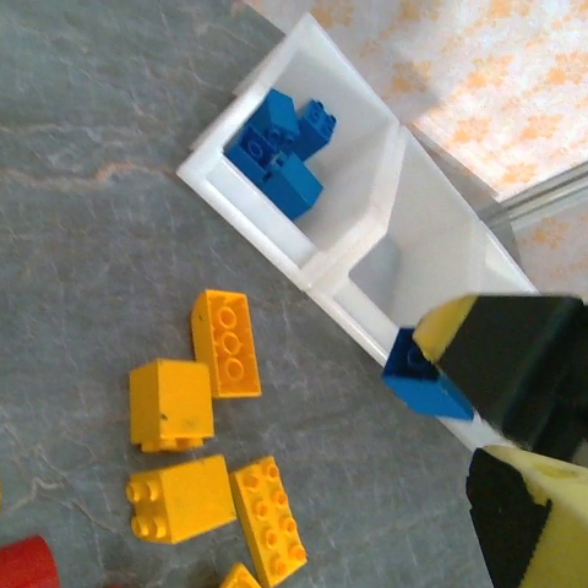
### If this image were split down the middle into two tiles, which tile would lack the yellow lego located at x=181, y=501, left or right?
Right.

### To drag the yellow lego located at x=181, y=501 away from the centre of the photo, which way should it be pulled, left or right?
Left.

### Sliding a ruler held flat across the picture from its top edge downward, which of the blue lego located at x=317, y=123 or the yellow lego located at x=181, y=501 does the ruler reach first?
The blue lego.

